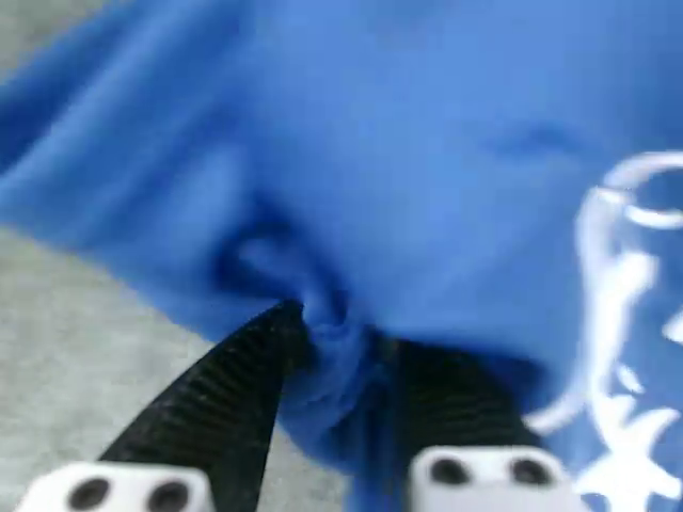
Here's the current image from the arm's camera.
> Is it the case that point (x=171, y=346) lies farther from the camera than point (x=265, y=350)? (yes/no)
Yes.
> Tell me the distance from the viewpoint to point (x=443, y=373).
104 millimetres.
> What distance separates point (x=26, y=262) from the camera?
118 millimetres.
